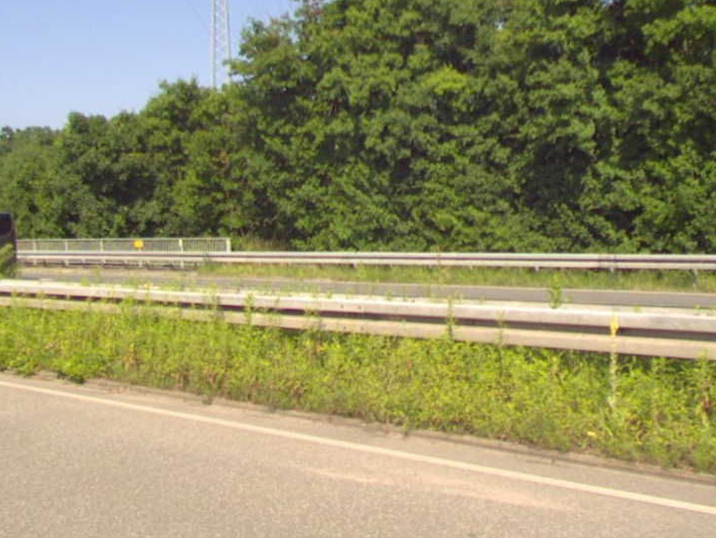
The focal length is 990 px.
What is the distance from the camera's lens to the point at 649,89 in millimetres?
23616

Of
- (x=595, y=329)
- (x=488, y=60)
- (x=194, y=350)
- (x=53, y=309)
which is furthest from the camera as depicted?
(x=488, y=60)

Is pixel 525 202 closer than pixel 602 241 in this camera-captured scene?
No

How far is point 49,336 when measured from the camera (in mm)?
11089

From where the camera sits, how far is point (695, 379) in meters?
7.37

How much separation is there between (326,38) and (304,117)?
175 inches

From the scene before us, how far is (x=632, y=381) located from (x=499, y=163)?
23653 mm

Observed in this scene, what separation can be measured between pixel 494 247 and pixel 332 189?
7010 millimetres

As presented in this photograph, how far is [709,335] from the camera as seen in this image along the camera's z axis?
7.03 m

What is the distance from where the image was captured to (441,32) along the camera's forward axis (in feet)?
95.5

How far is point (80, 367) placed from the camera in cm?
1030

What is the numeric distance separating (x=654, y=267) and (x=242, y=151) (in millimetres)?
18643

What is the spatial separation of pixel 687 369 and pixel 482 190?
21288mm

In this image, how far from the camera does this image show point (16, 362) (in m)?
11.1

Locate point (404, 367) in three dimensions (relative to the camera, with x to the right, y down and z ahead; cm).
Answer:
(38, 78, 819)

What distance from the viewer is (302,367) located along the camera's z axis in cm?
910

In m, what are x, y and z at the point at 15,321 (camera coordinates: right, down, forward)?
(-4.09, 0.61, 11.88)

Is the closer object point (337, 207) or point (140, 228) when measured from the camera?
point (337, 207)

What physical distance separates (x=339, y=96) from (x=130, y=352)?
80.5 feet

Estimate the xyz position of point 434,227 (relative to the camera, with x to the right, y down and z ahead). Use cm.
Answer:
(238, -128, 3081)

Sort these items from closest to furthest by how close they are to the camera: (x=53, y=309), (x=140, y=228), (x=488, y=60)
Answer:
(x=53, y=309), (x=488, y=60), (x=140, y=228)

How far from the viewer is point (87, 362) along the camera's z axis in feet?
33.9

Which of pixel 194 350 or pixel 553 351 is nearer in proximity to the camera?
pixel 553 351
